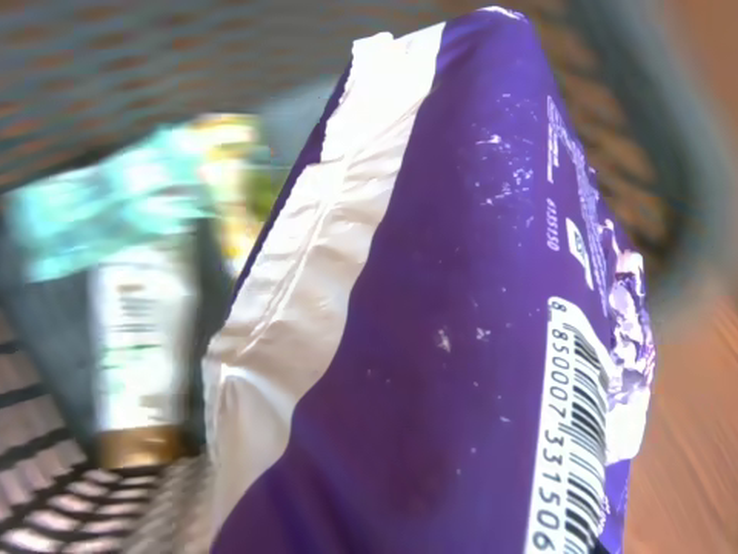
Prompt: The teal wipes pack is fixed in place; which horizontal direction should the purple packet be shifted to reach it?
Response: left

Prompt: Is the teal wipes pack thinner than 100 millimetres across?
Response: Yes.

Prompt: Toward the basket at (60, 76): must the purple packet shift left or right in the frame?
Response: left

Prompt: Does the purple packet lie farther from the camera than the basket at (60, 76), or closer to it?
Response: closer

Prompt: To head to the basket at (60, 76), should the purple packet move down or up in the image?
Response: up

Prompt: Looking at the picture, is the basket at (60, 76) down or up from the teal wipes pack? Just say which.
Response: up

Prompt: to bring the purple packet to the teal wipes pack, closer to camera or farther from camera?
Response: farther

